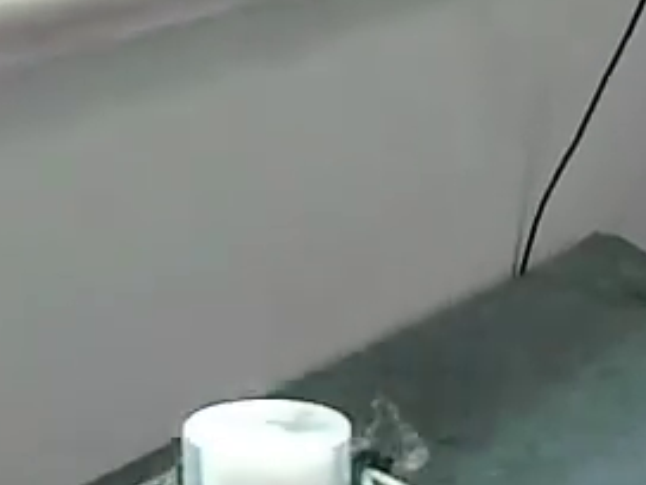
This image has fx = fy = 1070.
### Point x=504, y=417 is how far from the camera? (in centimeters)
60.2

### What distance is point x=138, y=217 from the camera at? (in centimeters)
51.5

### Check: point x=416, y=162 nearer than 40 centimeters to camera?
no

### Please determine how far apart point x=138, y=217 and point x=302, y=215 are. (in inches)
4.3

